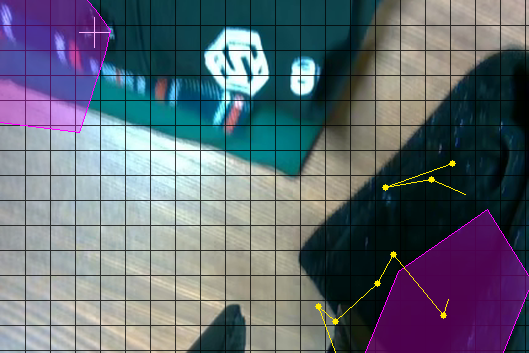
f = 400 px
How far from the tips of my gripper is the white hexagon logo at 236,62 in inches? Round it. 4 in
